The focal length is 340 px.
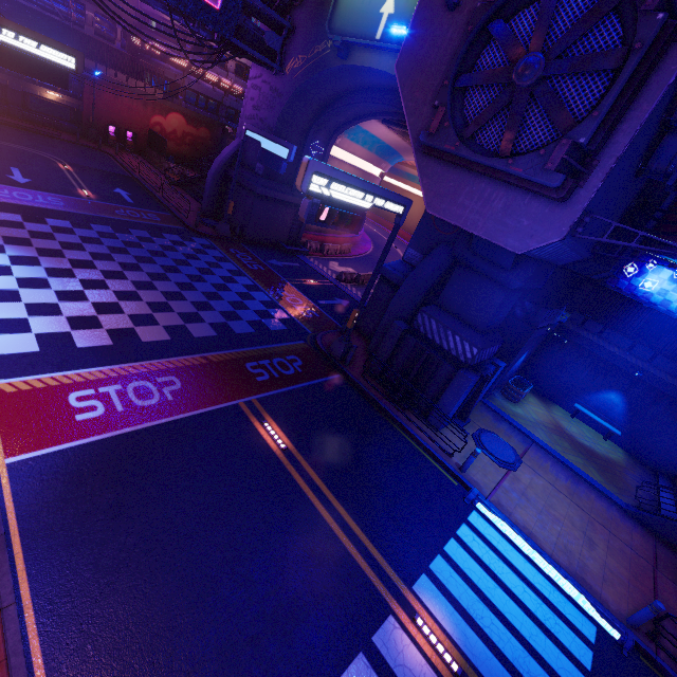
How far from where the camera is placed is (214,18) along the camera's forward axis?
1766 cm

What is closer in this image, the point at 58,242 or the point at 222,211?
the point at 58,242

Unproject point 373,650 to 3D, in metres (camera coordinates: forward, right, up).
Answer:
(6.65, 0.70, -6.12)

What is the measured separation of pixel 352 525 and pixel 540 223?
9132mm

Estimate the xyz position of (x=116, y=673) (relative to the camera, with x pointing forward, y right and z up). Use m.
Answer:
(5.15, -3.37, -5.09)

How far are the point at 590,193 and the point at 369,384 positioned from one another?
9.68 meters

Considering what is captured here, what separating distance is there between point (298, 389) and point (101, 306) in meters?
7.93

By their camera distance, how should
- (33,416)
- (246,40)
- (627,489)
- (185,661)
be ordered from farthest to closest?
(246,40), (627,489), (33,416), (185,661)

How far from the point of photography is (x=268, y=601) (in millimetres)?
6668

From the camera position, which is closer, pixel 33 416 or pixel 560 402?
pixel 33 416

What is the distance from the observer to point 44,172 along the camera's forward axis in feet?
72.0

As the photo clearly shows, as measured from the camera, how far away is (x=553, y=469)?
14.4 meters

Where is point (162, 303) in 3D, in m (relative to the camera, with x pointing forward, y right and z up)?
(14.23, -7.41, 1.49)

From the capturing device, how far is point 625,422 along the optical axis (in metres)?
18.5

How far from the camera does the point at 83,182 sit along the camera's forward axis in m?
23.1

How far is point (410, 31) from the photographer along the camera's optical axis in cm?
1048

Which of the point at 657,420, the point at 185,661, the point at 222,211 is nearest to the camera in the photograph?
the point at 185,661

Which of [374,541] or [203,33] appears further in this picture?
[203,33]

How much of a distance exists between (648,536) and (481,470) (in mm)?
7087

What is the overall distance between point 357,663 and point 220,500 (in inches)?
166

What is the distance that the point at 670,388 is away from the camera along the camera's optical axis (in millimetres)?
17141

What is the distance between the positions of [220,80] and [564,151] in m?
44.0

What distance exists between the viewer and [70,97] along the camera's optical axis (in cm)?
3180
